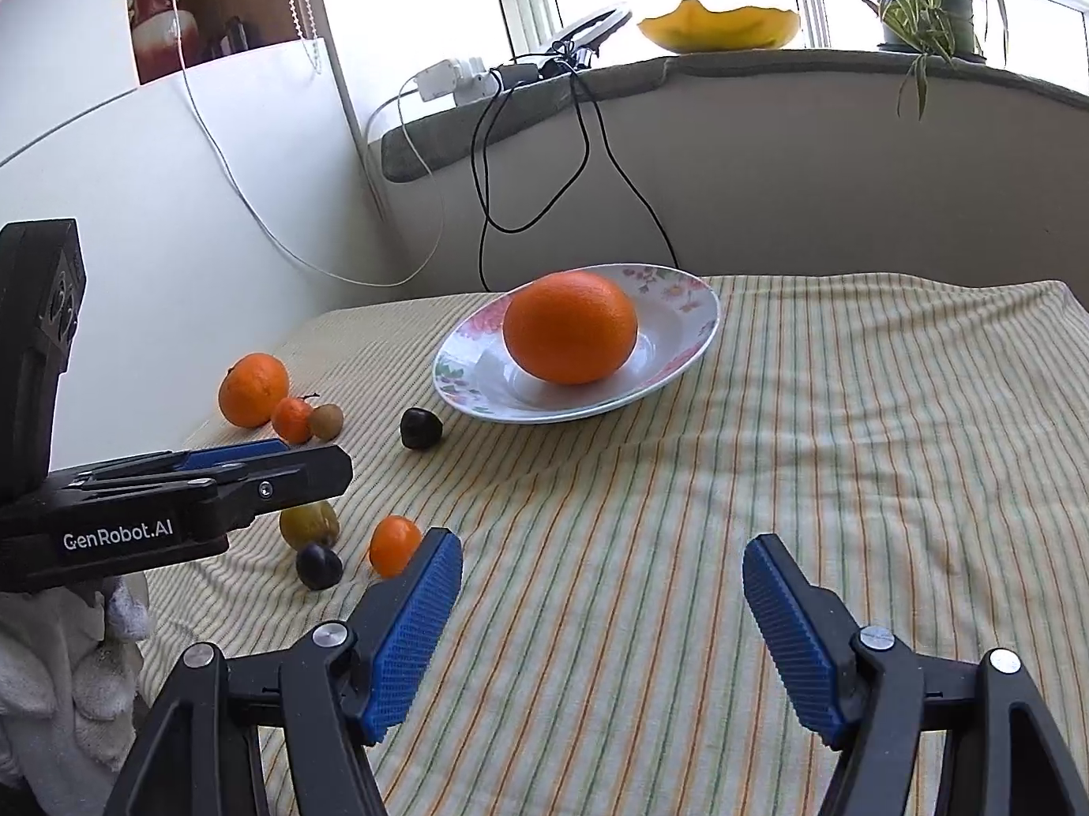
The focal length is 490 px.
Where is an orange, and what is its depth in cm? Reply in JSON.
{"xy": [571, 326], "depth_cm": 25.1}
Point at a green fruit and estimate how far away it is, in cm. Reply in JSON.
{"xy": [312, 522], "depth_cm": 21.4}
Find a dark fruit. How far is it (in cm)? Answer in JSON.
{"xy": [321, 568], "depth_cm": 19.7}
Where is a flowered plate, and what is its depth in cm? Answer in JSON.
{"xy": [478, 379], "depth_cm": 29.3}
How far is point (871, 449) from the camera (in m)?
0.201
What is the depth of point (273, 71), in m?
0.411
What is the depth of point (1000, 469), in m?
0.170
